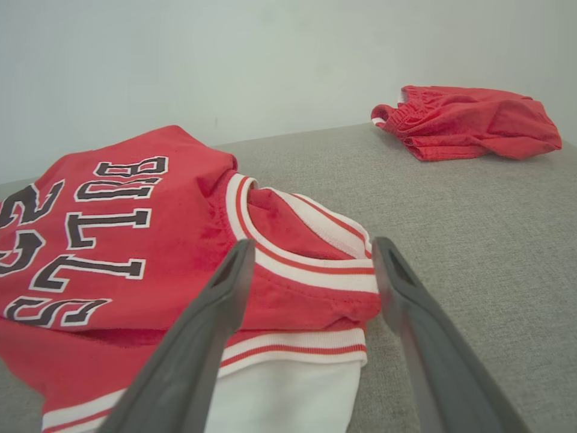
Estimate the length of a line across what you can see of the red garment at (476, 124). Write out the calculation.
Physical span ≈ 19.0 cm
Opposite edges: (373, 122), (554, 126)
Apparent span = √((554 − 373)² + (126 − 122)²) = 181 px
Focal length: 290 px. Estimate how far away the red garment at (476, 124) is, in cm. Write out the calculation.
Depth = focal length × physical span ÷ apparent span = 290 × 19.0 ÷ 181 = 30.4 cm
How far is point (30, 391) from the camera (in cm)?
15.7
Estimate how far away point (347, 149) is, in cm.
34.3
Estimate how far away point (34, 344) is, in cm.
15.3
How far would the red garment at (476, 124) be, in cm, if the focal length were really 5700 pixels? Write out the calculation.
Depth = focal length × physical span ÷ apparent span = 5700 × 19.0 ÷ 181 = 598.3 cm
